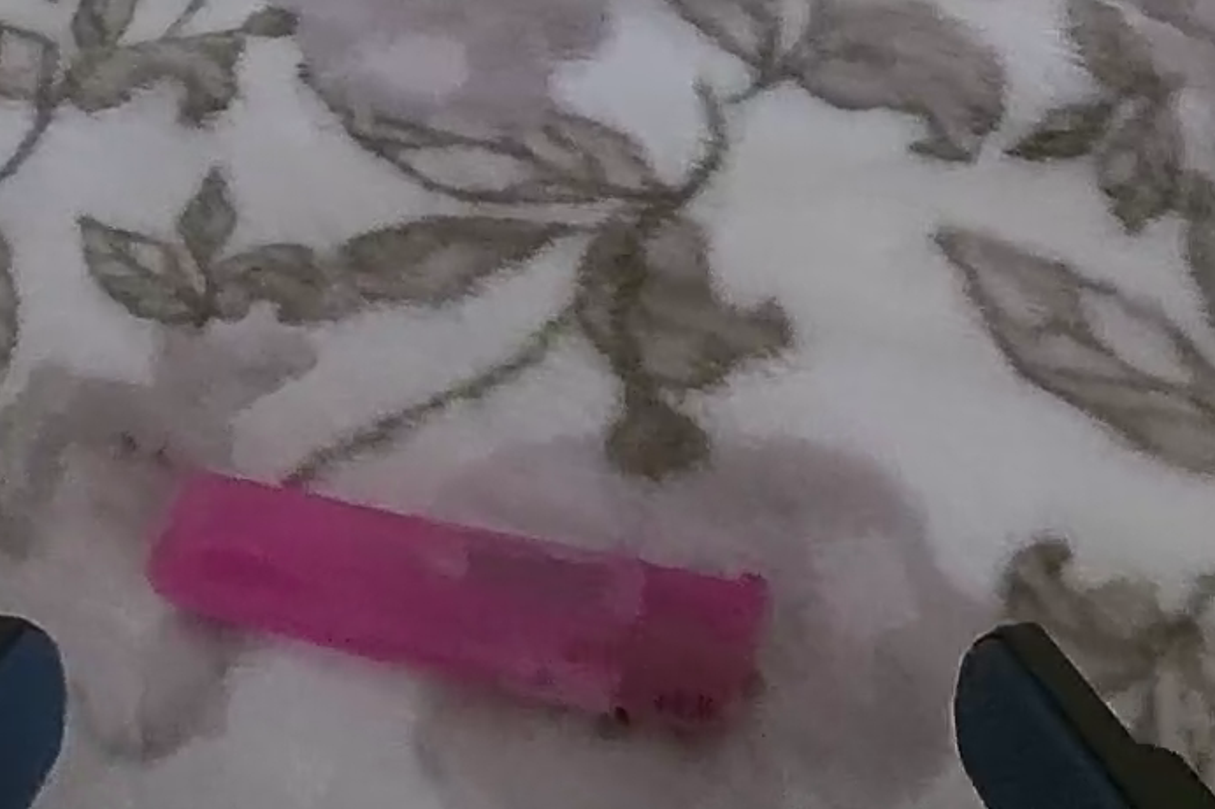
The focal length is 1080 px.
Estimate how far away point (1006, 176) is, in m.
0.15
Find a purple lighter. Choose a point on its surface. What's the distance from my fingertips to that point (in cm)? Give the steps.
Where the fingertips would meet: at (510, 607), depth ≈ 12.9 cm
Purple lighter: at (545, 622), depth ≈ 13.0 cm
Ahead = object depth - fingertip depth = 13.0 - 12.9 = 0.1 cm
Right of the fingertips ≈ 0.4 cm
Down from the fingertips ≈ 0.2 cm
Straight-line distance = sqrt(ahead^2 + right^2 + down^2) = sqrt(0.1^2 + 0.4^2 + 0.2^2) = 0.5 cm
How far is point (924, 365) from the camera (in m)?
0.14
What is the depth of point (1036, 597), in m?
0.13
